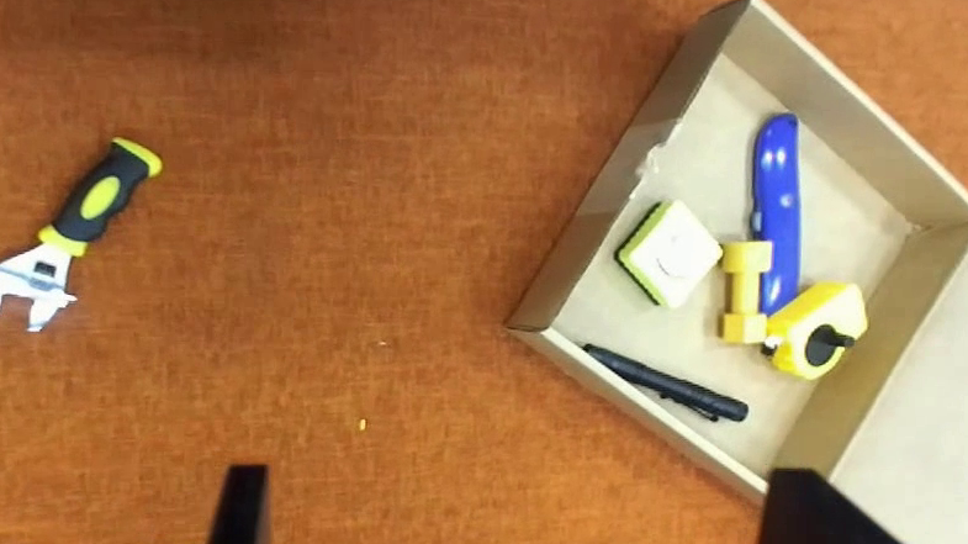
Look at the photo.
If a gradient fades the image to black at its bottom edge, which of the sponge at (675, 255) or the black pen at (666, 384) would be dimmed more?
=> The black pen
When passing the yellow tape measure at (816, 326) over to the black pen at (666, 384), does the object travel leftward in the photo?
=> Yes
